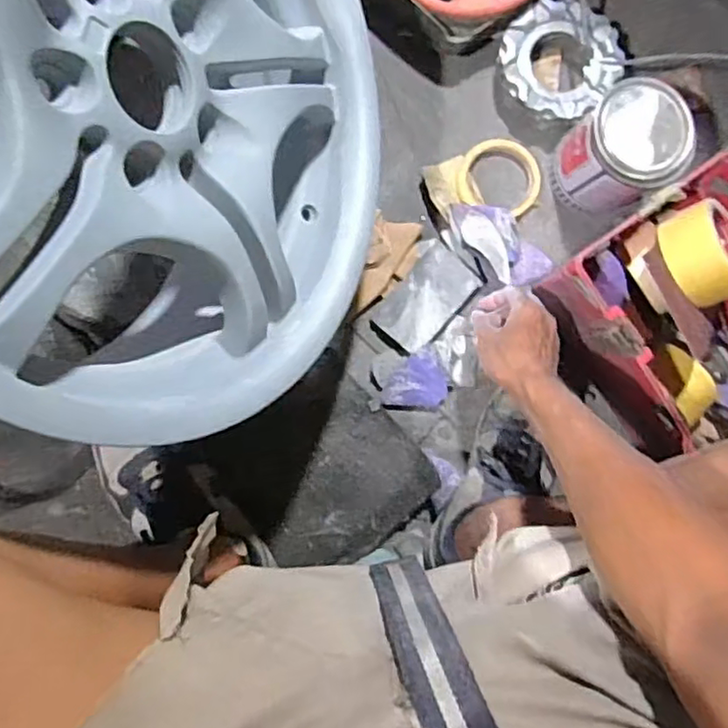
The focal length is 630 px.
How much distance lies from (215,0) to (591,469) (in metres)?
0.429

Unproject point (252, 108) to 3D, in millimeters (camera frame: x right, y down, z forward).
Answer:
(-85, -195, 470)

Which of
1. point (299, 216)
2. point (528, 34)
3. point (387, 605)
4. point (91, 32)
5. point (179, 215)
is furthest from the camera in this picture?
point (528, 34)

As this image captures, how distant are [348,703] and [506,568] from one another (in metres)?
0.163

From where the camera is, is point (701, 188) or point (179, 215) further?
point (701, 188)

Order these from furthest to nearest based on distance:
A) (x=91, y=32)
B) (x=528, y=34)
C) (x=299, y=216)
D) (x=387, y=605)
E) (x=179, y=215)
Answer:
(x=528, y=34) > (x=299, y=216) > (x=387, y=605) > (x=179, y=215) > (x=91, y=32)

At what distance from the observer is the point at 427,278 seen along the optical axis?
0.686 m

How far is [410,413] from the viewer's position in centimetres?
71.6

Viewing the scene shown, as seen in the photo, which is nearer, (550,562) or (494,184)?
(550,562)

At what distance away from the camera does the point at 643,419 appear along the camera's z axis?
696mm

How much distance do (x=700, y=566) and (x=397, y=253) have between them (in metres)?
0.428

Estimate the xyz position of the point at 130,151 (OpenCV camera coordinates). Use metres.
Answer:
(-0.148, -0.135, 0.393)

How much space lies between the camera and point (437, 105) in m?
0.707

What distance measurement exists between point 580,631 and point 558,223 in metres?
0.445

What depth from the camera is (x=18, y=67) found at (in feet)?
1.027

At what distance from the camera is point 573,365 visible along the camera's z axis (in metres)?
0.738

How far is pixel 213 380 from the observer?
44.3 centimetres

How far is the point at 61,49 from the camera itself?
13.73 inches

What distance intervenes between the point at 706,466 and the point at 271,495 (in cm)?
40.5

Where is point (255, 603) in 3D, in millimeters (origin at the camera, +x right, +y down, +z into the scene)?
(-73, 161, 451)

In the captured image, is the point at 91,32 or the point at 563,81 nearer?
the point at 91,32

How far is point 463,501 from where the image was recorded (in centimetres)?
65.0

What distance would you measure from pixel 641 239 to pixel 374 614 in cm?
45.0
